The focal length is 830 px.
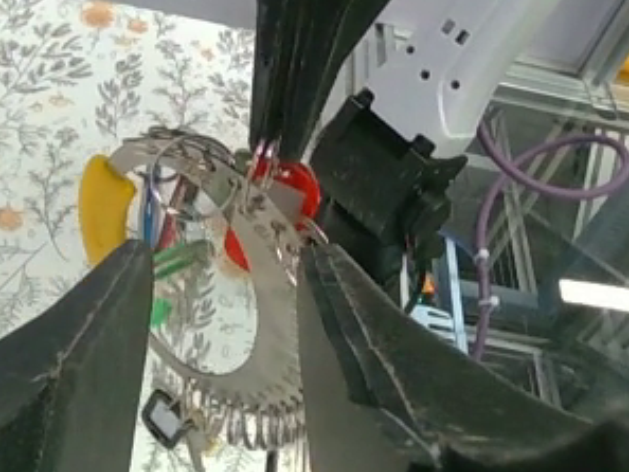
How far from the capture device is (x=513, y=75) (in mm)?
828

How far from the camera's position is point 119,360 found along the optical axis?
0.387 feet

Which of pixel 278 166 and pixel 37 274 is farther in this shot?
pixel 37 274

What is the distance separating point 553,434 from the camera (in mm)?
71

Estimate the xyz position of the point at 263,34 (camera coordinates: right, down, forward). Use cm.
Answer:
(-1.2, -4.6, 18.4)

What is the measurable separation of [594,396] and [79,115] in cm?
43.8

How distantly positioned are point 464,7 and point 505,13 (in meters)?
0.022

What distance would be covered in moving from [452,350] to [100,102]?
60.8 cm

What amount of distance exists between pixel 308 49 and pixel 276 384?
86 millimetres

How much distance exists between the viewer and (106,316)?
10.5cm

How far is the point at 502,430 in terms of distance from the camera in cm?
7.1

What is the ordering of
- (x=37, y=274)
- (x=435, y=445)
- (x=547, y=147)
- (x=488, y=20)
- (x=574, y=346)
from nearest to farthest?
(x=435, y=445) → (x=488, y=20) → (x=37, y=274) → (x=574, y=346) → (x=547, y=147)

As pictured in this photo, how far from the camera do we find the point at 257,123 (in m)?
0.197

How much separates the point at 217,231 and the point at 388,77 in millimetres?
303

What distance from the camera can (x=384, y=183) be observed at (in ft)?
1.633

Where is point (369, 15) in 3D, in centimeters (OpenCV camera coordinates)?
(1.4, -5.6, 20.7)

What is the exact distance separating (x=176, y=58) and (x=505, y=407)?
68.0 centimetres

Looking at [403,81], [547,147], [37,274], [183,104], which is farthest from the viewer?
[547,147]

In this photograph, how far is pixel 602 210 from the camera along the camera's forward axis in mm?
734

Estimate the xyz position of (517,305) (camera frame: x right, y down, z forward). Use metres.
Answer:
(0.151, 0.051, 0.639)

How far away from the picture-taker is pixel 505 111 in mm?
793

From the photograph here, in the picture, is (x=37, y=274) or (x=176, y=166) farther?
(x=37, y=274)

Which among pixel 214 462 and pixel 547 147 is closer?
pixel 214 462
